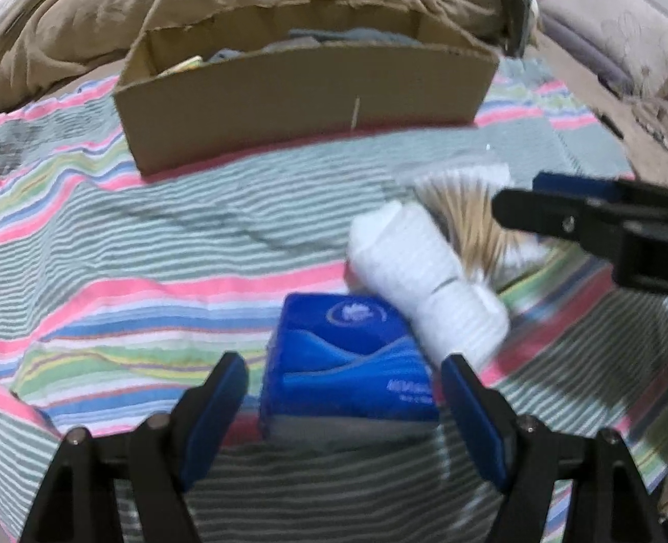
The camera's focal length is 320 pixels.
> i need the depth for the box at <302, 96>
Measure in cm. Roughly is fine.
16
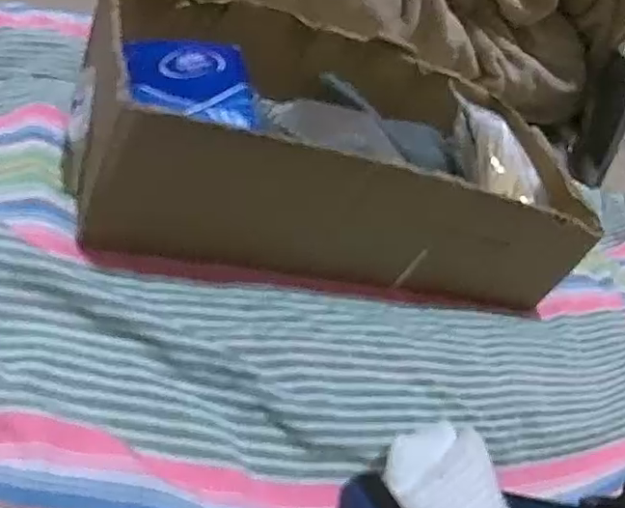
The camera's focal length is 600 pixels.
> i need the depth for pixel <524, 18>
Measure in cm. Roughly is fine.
60
